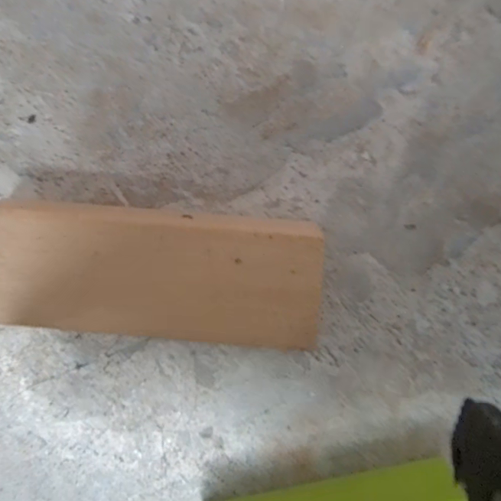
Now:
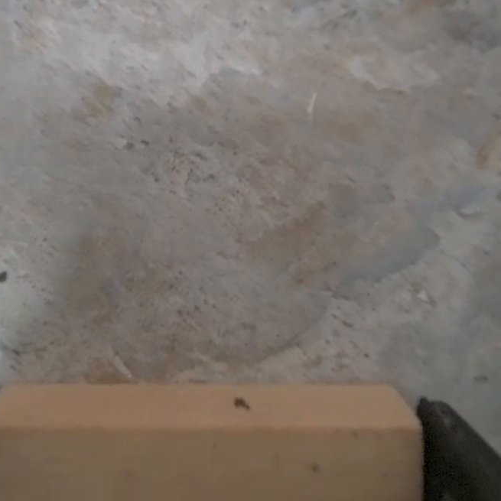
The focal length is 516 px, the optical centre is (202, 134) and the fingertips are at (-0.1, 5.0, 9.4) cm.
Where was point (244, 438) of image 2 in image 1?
[184, 233]
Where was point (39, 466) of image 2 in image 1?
[26, 241]
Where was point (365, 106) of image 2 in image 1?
out of view
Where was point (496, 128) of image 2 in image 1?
[434, 21]
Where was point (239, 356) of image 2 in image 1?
[214, 194]
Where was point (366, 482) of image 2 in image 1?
[278, 275]
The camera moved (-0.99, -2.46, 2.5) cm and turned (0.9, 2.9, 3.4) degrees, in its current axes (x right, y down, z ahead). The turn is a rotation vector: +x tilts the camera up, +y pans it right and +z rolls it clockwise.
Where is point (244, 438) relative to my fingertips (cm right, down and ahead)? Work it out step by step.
Same point in image 1: (184, 233)
Lens distortion: small
Without the rotation = (184, 233) rotated by (-0.9, -2.9, -3.4) degrees = (164, 243)
Disparity in y = 243 − 438 = -195 px
Pixels from centre = 243 − 134 = 109 px
Depth = (focal length × move down − pixels from centre × move ahead) / disparity = (516 × (-2.46) − 109 × 2.5) / (-195) = (-1269.36 − 272.5) / (-195) = -1541.86 / (-195) = 7.9 cm
Right of the camera ≈ 0.7 cm
Down from the camera ≈ 4.3 cm
Offset = (right, down, depth) − fingertips = (0.7, 4.3, 7.9) − (-0.1, 5.0, 9.4) = (0.8, -0.7, -1.5) cm
Between the fingers? maybe
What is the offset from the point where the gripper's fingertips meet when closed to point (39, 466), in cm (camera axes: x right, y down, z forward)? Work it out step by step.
Same point in image 1: (26, 241)
Lens distortion: small
Without the rotation = (26, 241) rotated by (-0.9, -2.9, -3.4) degrees = (3, 263)
Disparity in y = 263 − 466 = -203 px
Pixels from centre = 263 − 134 = 129 px
Depth = (focal length × move down − pixels from centre × move ahead) / disparity = (516 × (-2.46) − 129 × 2.5) / (-203) = (-1269.36 − 322.5) / (-203) = -1591.86 / (-203) = 7.8 cm
Right of the camera ≈ -2.5 cm
Down from the camera ≈ 4.7 cm
Offset = (right, down, depth) − fingertips = (-2.5, 4.7, 7.8) − (-0.1, 5.0, 9.4) = (-2.4, -0.3, -1.6) cm
Between the fingers? maybe
